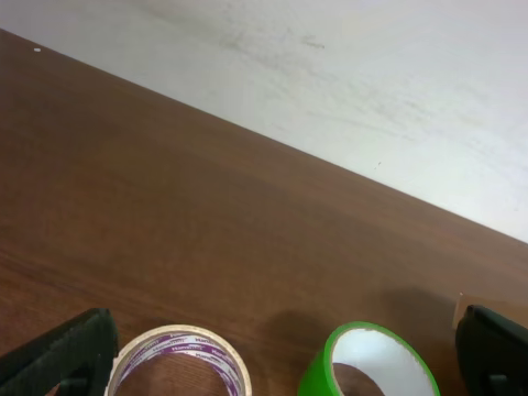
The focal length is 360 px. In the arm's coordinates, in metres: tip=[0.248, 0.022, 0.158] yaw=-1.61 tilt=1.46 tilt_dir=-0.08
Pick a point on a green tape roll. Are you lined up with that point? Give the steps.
Green tape roll: at (363, 347)
Going straight down, the gripper lands: below the picture
Offset right in the picture ≈ 0.118 m
Offset up in the picture ≈ 0.114 m
Picture right, in the arm's axes = (cos(yaw), sin(yaw)) = (cos(-1.61), sin(-1.61)) = (-0.039, -0.999)
Picture up, in the arm's axes = (-sin(yaw), cos(yaw)) = (0.999, -0.039)
Move = offset right * picture right + offset up * picture up = 0.118 * (-0.039, -0.999) + 0.114 * (0.999, -0.039) = (0.109, -0.122) m
Target = tip + move = (0.248, 0.022) + (0.109, -0.122) = (0.357, -0.100) m
Distance to move = sqrt(0.109^2 + (-0.122)^2) = 0.164 m
Lined up (within 0.02 m)? 0.164 >= 0.02, so no
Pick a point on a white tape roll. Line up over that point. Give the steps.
White tape roll: at (177, 339)
Going straight down, the gripper lands: below the picture
Offset right in the picture ≈ -0.024 m
Offset up in the picture ≈ 0.093 m
Picture right, in the arm's axes = (cos(yaw), sin(yaw)) = (cos(-1.61), sin(-1.61)) = (-0.039, -0.999)
Picture up, in the arm's axes = (-sin(yaw), cos(yaw)) = (0.999, -0.039)
Move = offset right * picture right + offset up * picture up = -0.024 * (-0.039, -0.999) + 0.093 * (0.999, -0.039) = (0.094, 0.020) m
Target = tip + move = (0.248, 0.022) + (0.094, 0.020) = (0.342, 0.042) m
Distance to move = sqrt(0.094^2 + 0.020^2) = 0.096 m
Lined up to begin with (within 0.02 m)? 0.096 >= 0.02, so no
